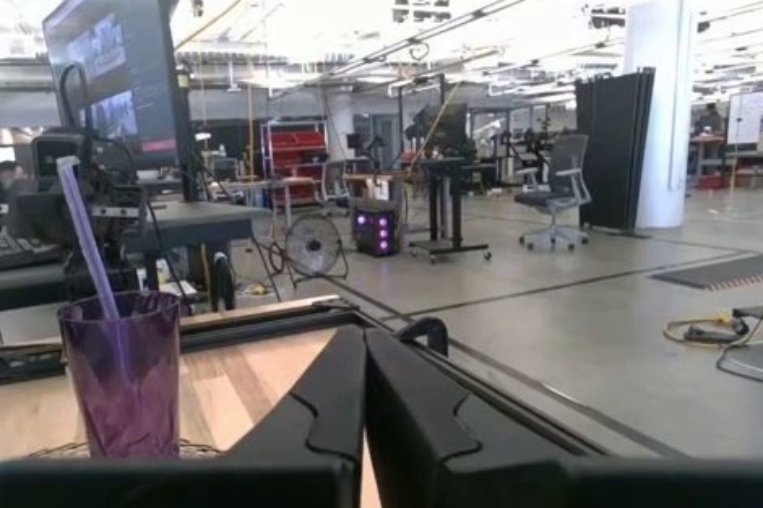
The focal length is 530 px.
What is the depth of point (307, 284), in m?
4.286
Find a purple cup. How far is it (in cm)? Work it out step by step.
Location: (122, 353)
Opposite edges: (70, 374), (177, 374)
Size in pixels = 177 - 70 = 107 px
Physical size ≈ 7.8 cm
Distance = focal length · physical size / size in pixels = 530 · 7.8 / 107 = 38.6 cm
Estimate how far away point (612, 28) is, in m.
6.050
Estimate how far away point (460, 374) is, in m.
0.598
